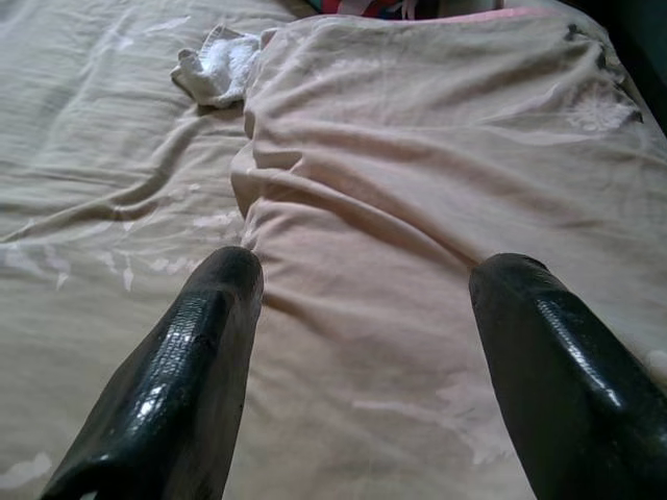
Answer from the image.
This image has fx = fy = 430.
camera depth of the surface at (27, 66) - 542 mm
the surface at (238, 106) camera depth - 531 mm
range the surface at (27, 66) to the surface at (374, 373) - 610 mm
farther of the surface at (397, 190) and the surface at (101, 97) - the surface at (101, 97)
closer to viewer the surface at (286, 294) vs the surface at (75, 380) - the surface at (286, 294)
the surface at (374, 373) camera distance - 232 mm
